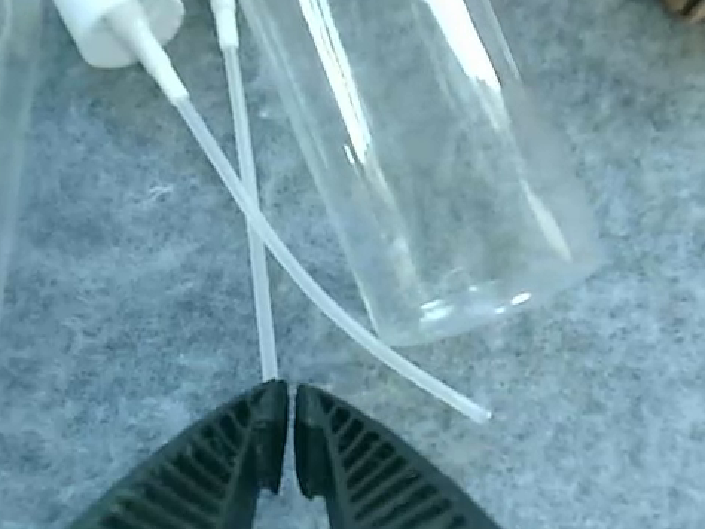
What is the distance between the camera and the dip tube at pixel (244, 173)? (in inches) 5.6 inches
From the camera, how far is the surface at (256, 80)? (in inches) 5.8 inches
Based on this photo, what's the distance between the dip tube at pixel (244, 173) and the surface at (134, 289)? (in inches) 1.3 inches
Give me the direct distance from the surface at (210, 153) to the surface at (488, 372). (in inches) 2.9 inches
The surface at (210, 153): more than 3.1 inches from the lens or not? Write 1 for yes and 0 for no. 1
What distance is the surface at (134, 289) from the camera at? (in inches) 5.5 inches
